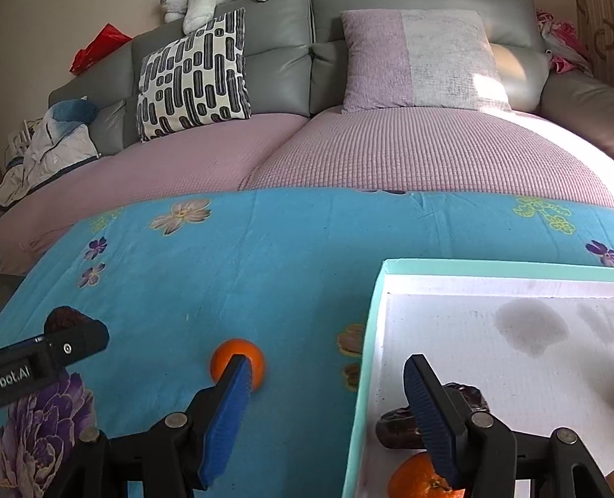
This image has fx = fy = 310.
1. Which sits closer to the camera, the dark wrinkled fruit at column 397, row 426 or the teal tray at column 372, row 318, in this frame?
The dark wrinkled fruit
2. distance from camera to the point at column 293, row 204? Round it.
34 cm
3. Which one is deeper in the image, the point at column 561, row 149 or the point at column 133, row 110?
The point at column 133, row 110
